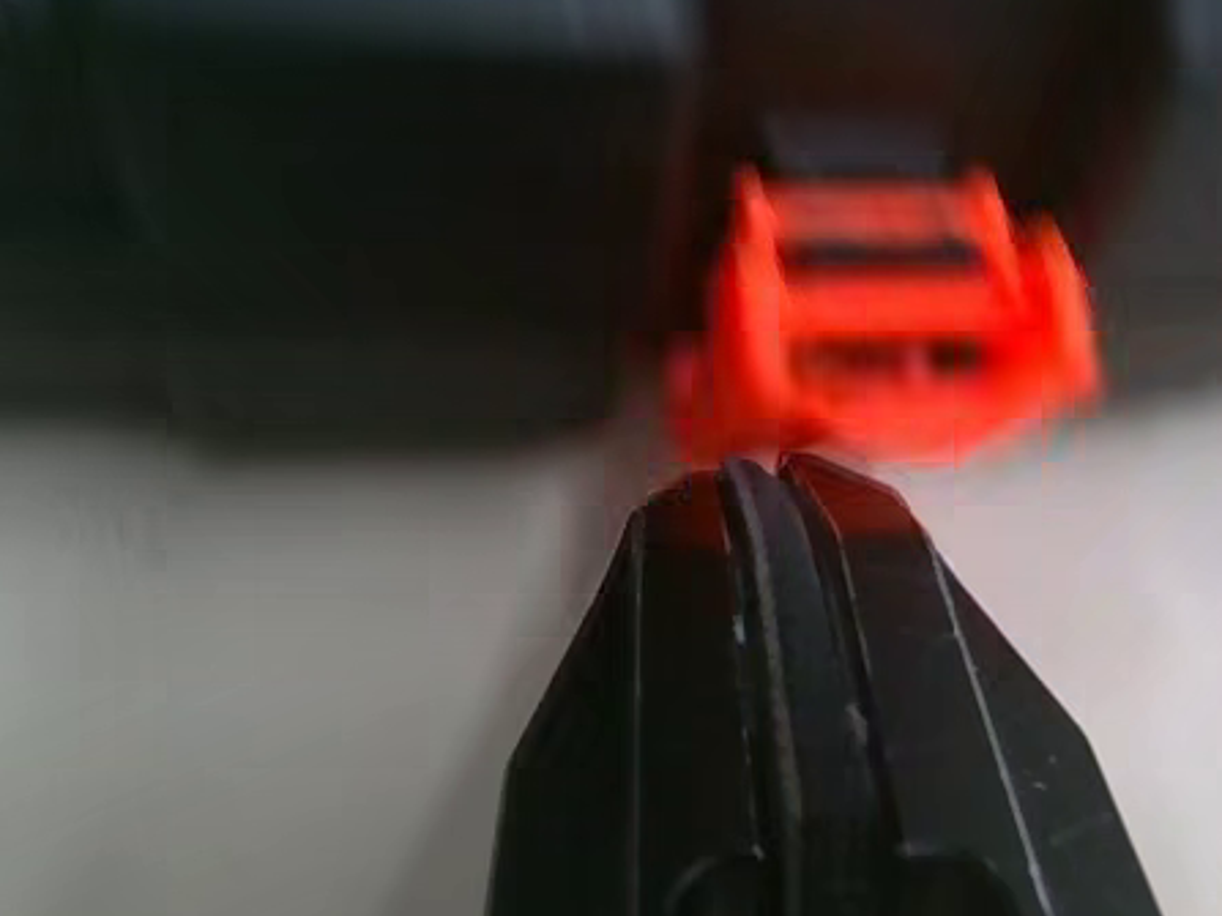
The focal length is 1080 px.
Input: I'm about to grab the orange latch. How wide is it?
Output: The orange latch: about 1.2 inches.
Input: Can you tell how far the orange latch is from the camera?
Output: Approximately 3.2 inches.
